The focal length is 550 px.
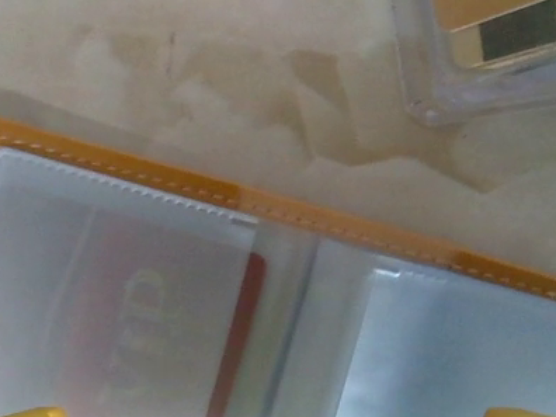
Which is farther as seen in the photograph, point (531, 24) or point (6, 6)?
point (6, 6)

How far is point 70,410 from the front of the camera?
109mm

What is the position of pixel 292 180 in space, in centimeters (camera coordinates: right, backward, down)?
(0.3, -11.1, -0.5)

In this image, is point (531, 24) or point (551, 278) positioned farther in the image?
point (551, 278)

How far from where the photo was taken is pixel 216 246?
4.15 inches

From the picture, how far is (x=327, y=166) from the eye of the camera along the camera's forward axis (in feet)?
0.361

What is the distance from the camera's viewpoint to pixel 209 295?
10.6 cm

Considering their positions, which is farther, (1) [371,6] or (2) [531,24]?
(1) [371,6]

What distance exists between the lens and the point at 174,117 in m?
0.111

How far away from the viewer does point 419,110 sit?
108 mm

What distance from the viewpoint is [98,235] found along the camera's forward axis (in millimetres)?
106

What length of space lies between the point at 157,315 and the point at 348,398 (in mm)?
40

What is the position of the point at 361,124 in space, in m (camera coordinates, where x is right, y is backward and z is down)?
(0.016, -0.109, -0.016)

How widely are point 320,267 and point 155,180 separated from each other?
0.118ft

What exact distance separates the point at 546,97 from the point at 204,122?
66 millimetres

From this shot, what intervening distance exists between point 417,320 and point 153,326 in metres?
0.050

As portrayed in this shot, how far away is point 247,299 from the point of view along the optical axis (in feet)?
0.348

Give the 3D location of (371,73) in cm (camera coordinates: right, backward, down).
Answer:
(1.8, -10.8, -2.6)

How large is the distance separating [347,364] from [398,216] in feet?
0.099

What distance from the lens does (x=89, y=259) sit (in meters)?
0.107
